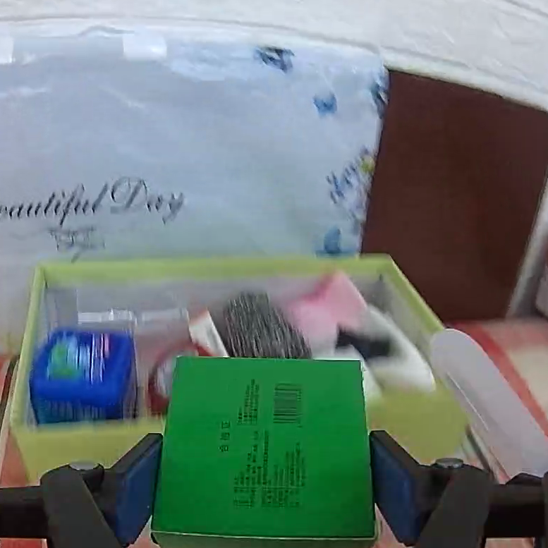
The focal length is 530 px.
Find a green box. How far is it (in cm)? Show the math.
Pixel: (267, 451)
Edge pixels: (161, 456), (370, 459)
Apparent size = √((370 - 161)² + (459 - 456)²) = 209 px
Actual size ≈ 5.5 cm
Distance from the camera = focal length · actual size / apparent size = 530 · 5.5 / 209 = 13.9 cm
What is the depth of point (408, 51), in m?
0.39
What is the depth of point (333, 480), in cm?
12.9
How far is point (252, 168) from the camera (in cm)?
38.8
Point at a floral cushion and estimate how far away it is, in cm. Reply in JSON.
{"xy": [77, 175], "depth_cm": 35.3}
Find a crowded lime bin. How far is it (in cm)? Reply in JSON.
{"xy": [77, 444], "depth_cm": 24.8}
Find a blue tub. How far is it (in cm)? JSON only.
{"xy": [84, 374], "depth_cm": 27.9}
